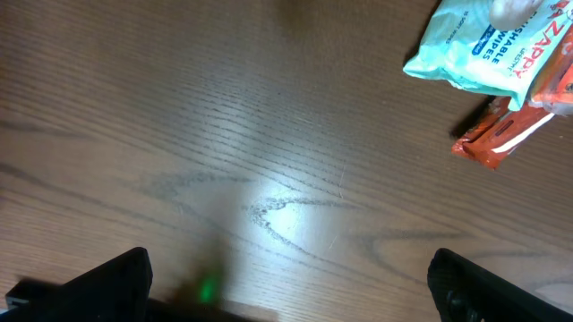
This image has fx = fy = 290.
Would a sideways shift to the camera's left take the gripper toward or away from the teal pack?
away from
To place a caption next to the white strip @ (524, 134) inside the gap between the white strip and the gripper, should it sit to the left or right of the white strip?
left
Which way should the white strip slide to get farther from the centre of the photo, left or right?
right
